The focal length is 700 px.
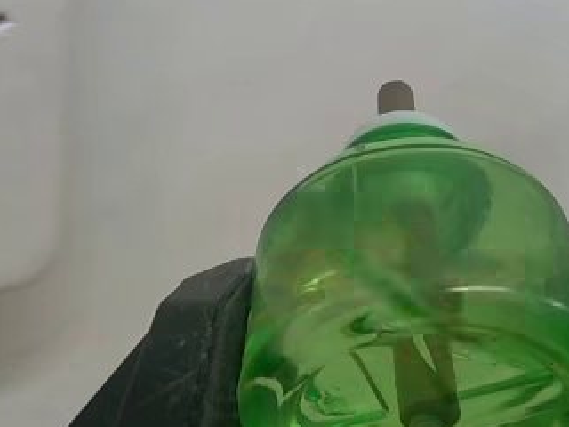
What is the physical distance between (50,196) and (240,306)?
9.7cm

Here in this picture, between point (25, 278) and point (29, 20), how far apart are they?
6.1 centimetres

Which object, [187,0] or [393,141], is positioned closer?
[393,141]

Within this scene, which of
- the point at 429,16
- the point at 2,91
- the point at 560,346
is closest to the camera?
the point at 560,346

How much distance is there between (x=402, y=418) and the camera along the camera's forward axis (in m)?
0.08

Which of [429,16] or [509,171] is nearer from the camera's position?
[509,171]

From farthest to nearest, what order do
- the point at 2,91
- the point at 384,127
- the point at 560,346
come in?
the point at 2,91
the point at 384,127
the point at 560,346

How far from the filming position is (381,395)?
0.08 m

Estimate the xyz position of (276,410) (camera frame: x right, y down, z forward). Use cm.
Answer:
(-0.1, 2.3, 8.2)

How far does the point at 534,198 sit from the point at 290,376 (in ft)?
0.12

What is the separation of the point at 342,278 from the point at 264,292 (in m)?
0.01

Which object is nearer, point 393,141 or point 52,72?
point 393,141

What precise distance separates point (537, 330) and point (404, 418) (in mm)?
20

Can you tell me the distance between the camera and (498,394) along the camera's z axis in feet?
0.26

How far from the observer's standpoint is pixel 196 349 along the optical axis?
74 mm

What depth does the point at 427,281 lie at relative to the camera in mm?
72

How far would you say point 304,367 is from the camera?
78mm

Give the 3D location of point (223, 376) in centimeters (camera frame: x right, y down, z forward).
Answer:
(-0.6, 1.7, 7.5)

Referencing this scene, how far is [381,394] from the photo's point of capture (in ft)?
0.26

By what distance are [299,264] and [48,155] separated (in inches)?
3.95

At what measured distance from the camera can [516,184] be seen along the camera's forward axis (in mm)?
86

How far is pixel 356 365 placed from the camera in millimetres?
77

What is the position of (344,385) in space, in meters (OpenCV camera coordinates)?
(0.007, 0.019, 0.079)
